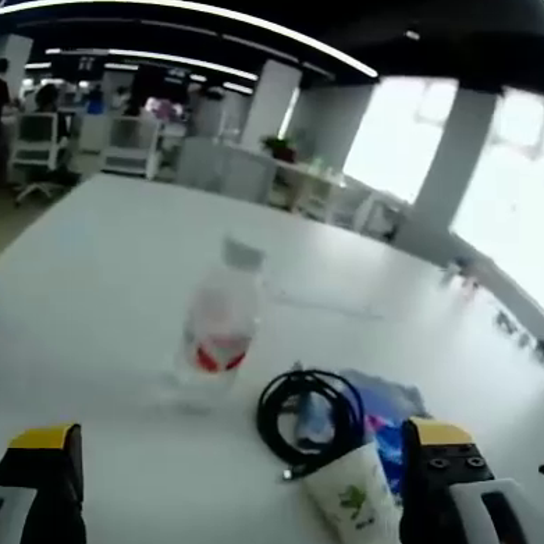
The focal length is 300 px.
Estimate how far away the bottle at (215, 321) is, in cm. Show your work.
Real size: about 5.6 cm
Opposite edges: (188, 313), (254, 333)
Size in pixels = sqrt((254 - 188)^2 + (333 - 313)^2) = 69 px
Depth = focal length * real size / size in pixels = 300 * 5.6 / 69 = 24.3 cm
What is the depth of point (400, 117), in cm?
291.5
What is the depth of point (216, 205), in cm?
88.9
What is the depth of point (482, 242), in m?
1.91
